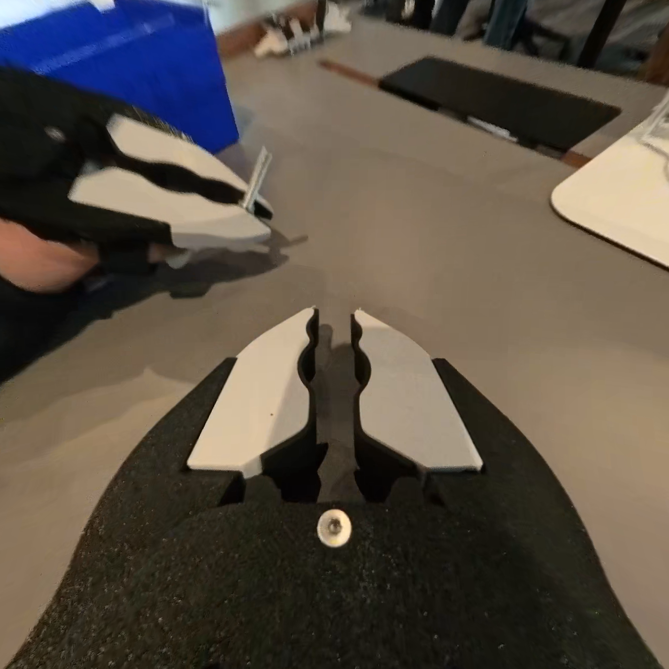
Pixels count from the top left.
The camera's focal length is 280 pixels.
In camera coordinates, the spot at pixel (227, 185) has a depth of 165 millimeters.
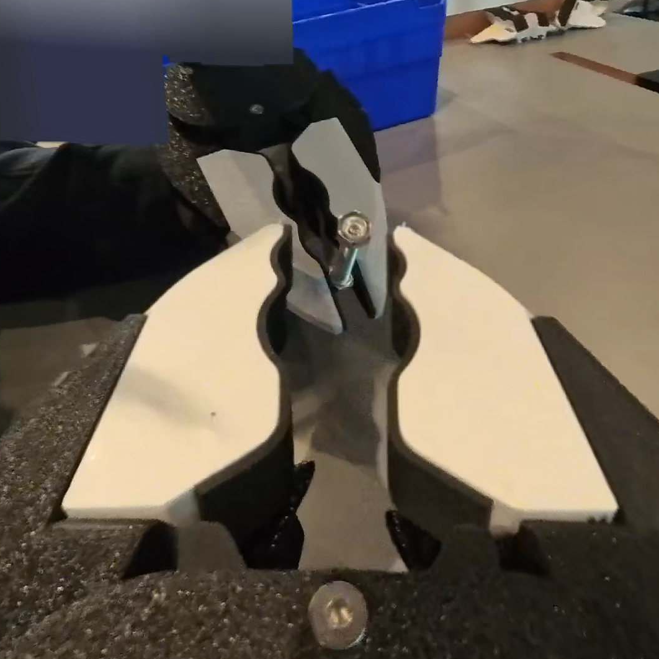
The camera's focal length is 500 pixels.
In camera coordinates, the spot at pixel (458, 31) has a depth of 642 millimeters.
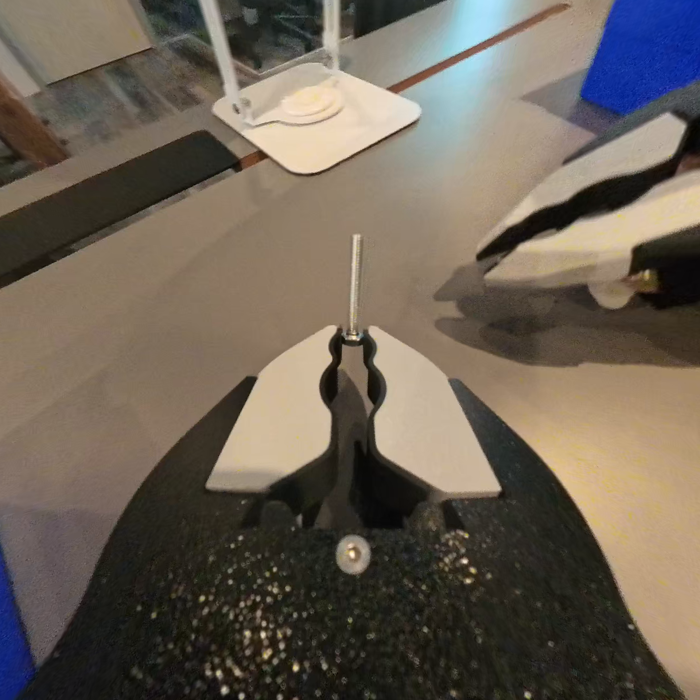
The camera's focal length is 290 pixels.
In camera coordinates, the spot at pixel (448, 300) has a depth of 203 millimeters.
